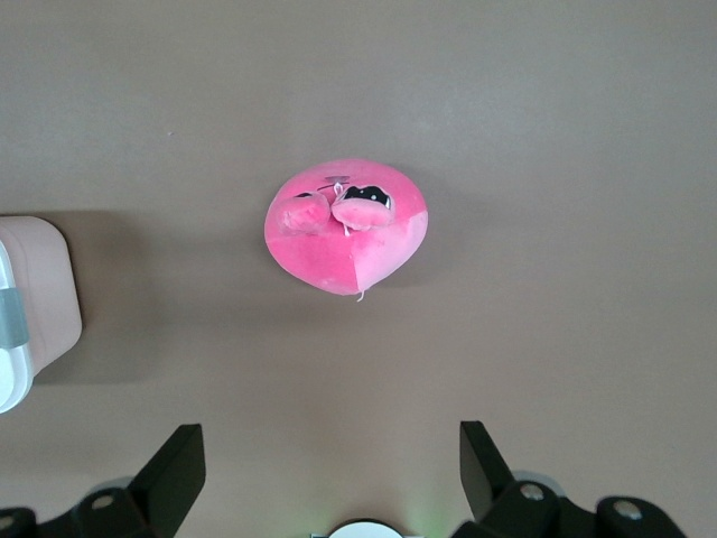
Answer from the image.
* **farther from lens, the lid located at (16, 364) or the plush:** The lid.
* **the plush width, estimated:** 16.7cm.
